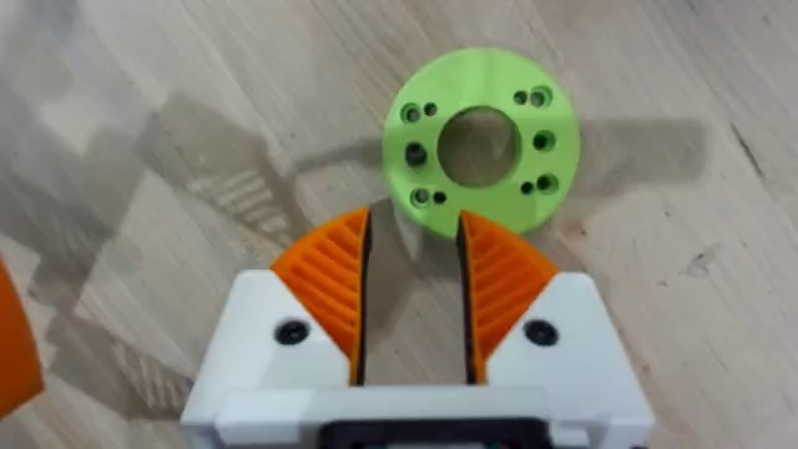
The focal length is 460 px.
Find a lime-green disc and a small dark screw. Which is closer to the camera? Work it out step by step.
Lime-green disc: at (478, 76), depth ≈ 19.9 cm
Small dark screw: at (292, 331), depth ≈ 11.6 cm
Depths: 11.6 < 19.9
Closer to the camera: small dark screw
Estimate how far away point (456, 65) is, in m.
0.199
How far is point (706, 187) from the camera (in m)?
0.213
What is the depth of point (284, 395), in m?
0.095
